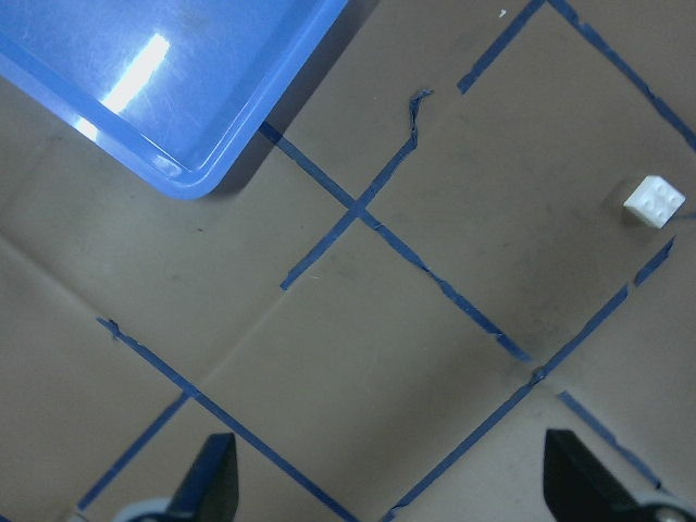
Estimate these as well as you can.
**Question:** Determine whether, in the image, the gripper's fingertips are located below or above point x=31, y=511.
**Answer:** Above.

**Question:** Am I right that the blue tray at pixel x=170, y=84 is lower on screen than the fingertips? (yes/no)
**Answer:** No.

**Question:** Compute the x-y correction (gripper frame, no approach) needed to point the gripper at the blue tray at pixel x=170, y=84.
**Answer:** Left: 17.0 cm, up: 18.6 cm.

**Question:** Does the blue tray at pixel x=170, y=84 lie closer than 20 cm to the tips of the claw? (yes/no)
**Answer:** No.

